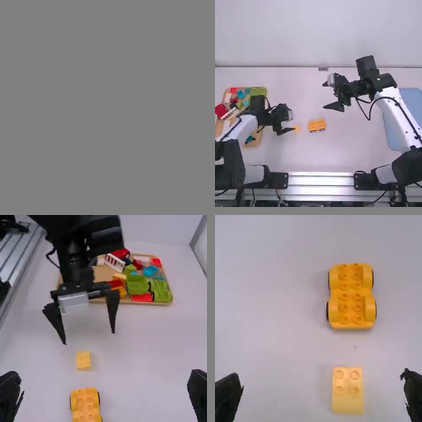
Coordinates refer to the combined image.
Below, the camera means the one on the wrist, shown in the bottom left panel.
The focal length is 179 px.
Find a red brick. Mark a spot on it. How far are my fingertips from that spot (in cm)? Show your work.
Where the fingertips would meet: pixel (105, 380), depth: about 9.5 cm
Red brick: pixel (142, 298), depth: about 56.4 cm
Forward = object depth - fingertip depth = 56.4 - 9.5 = 46.9 cm
Right of the fingertips: about 12.0 cm
Down from the fingertips: about -8.8 cm
Straight-line distance = sqrt(forward^2 + right^2 + down^2) = sqrt(46.9^2 + 12.0^2 + (-8.8)^2) = 49.2 cm
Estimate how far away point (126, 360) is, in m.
0.445
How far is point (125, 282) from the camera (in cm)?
58.0
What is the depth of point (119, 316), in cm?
53.2
